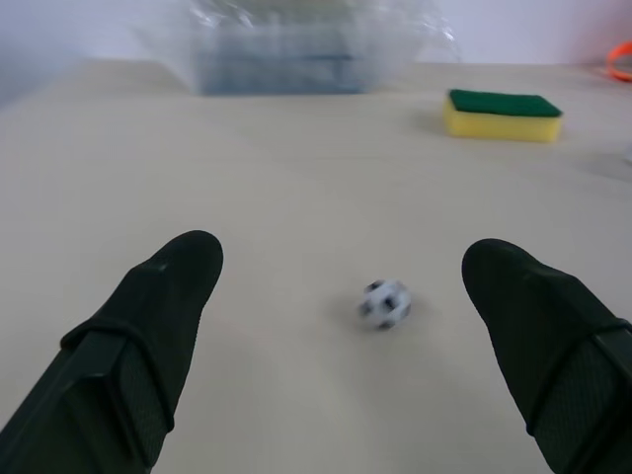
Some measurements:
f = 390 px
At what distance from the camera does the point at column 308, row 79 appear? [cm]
Around 49.0 centimetres
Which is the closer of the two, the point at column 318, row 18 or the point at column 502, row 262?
The point at column 502, row 262
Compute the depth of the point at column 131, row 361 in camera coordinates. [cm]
Around 6.1 centimetres
